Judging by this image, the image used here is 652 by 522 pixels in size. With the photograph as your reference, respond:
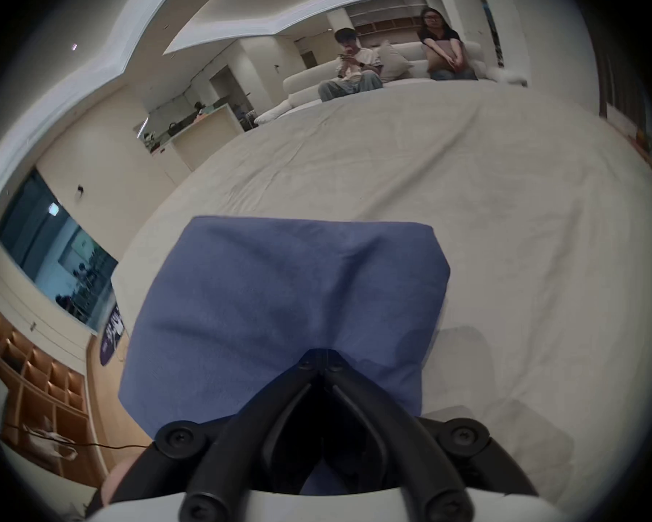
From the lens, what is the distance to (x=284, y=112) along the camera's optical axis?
203.3 cm

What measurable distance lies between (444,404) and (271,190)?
0.29 meters

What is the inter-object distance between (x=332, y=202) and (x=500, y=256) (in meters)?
0.15

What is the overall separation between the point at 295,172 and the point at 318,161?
0.124ft

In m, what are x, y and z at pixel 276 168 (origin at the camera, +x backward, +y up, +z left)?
(-0.326, 0.160, 0.085)

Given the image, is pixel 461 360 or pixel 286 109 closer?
pixel 461 360

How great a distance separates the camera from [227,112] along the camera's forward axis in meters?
3.32

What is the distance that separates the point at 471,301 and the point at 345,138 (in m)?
0.30

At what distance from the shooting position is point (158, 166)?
90.07 inches

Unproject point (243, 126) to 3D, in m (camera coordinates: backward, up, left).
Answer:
(-4.069, 3.273, 1.982)

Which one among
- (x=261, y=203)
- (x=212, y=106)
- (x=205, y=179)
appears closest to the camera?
(x=261, y=203)

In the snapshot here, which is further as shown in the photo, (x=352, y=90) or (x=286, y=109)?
(x=286, y=109)

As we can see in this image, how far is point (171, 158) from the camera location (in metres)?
2.46

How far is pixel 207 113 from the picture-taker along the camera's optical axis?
289.2cm

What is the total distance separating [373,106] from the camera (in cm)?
40.0

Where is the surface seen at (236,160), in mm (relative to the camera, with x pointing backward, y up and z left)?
(-520, 293, 258)

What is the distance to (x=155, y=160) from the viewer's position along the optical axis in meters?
2.20

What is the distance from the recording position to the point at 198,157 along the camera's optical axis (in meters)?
3.03

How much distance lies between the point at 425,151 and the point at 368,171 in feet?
0.25

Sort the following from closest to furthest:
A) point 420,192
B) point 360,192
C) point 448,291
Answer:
1. point 448,291
2. point 420,192
3. point 360,192

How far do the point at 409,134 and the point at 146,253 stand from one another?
0.64m

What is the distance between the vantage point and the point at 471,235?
0.12 meters
